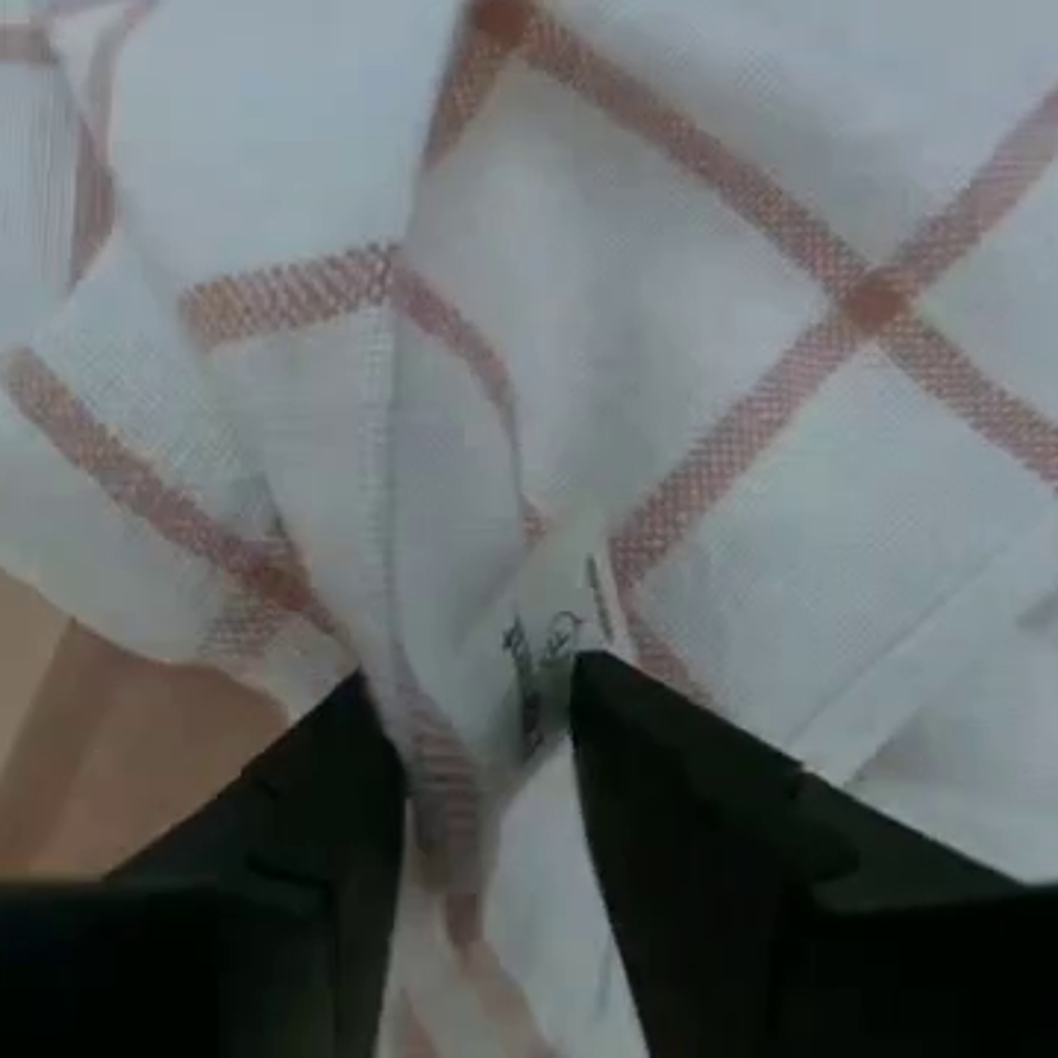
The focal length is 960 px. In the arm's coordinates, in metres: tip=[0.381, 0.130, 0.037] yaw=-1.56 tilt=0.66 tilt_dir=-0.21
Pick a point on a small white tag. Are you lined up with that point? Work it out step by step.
Small white tag: at (539, 674)
Going straight down, the gripper lands at: (501, 706)
Gap right in the image: about 0.004 m
Gap up in the image: about 0.003 m
Image right, in the arm's axes = (cos(yaw), sin(yaw)) = (cos(-1.56), sin(-1.56)) = (0.011, -1.000)
Image up, in the arm's axes = (-sin(yaw), cos(yaw)) = (1.000, 0.011)
Move = gap right * image right + gap up * image up = 0.004 * (0.011, -1.000) + 0.003 * (1.000, 0.011) = (0.003, -0.004) m
New position = tip + move = (0.381, 0.130) + (0.003, -0.004) = (0.384, 0.126) m
Length of the move = sqrt(0.003^2 + (-0.004)^2) = 0.005 m
Lined up (within 0.02 m)? 0.005 < 0.02, so yes
